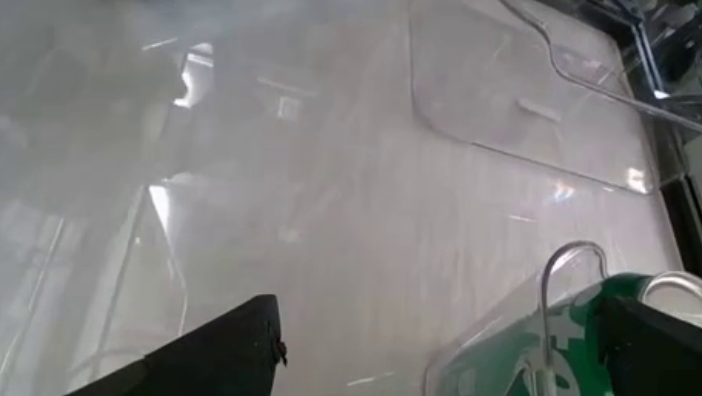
### The spot at (648, 245) and the spot at (117, 145): which of them is farther from the lens?
the spot at (648, 245)

### The spot at (260, 110) and the spot at (494, 99): which of them is farther from the lens?
the spot at (494, 99)

### The spot at (233, 199) and the spot at (291, 120): which of them is farther from the lens?
the spot at (291, 120)

### distance from camera to the spot at (279, 22)? [mm]
345 millimeters

